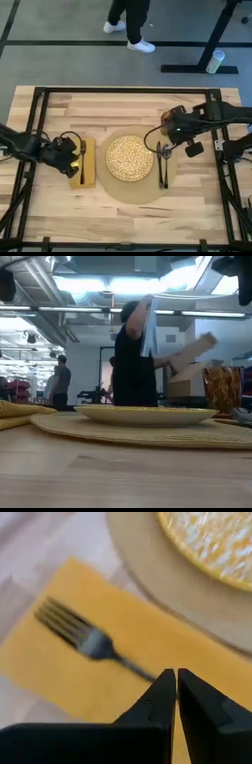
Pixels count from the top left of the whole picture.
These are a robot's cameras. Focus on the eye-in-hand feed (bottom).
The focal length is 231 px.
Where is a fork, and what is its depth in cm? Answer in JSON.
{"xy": [83, 639], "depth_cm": 19.8}
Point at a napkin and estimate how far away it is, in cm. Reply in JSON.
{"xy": [133, 625], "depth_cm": 20.7}
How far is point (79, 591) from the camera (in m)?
0.208
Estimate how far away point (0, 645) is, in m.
0.189
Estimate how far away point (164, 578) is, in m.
0.223
